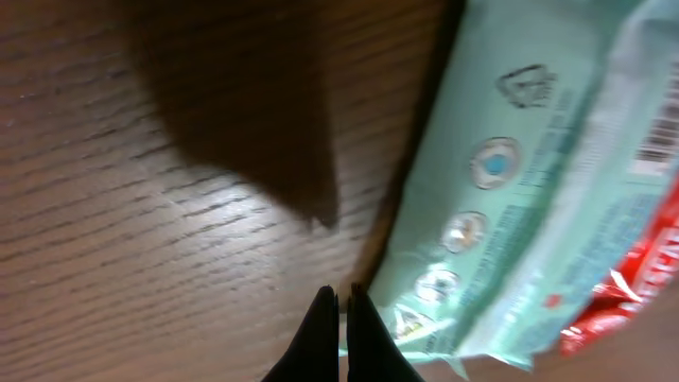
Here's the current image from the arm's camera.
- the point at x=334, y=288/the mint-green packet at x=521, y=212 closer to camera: the mint-green packet at x=521, y=212
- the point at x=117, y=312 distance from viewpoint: 107 mm
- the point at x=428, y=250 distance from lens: 94 mm
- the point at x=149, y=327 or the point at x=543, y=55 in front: the point at x=543, y=55
